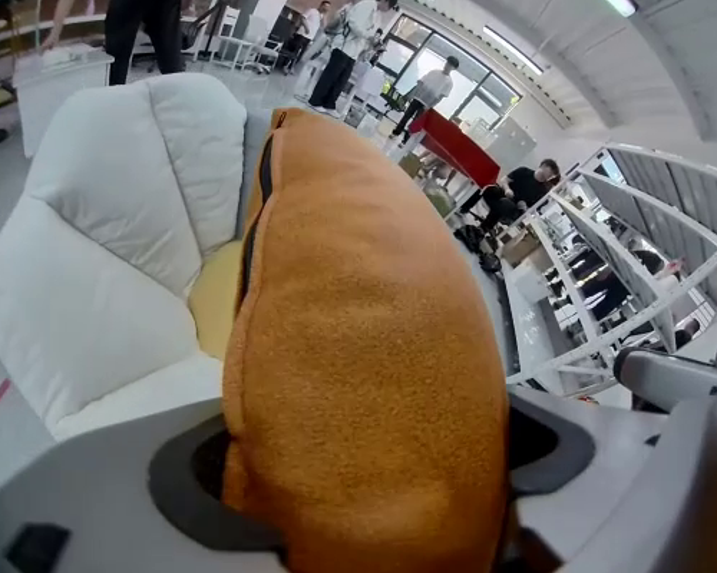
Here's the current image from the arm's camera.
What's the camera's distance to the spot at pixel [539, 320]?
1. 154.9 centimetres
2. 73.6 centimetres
1. 154.9 centimetres
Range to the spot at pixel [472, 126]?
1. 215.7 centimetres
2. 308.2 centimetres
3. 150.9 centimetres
3. 150.9 centimetres
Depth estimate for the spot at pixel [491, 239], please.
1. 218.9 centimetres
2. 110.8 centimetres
1. 218.9 centimetres
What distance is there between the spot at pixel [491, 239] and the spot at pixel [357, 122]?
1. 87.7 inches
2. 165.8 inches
1. 87.7 inches
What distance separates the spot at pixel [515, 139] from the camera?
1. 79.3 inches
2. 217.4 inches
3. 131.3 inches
3. 131.3 inches
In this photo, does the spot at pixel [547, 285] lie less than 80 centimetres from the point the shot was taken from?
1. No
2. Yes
1. No
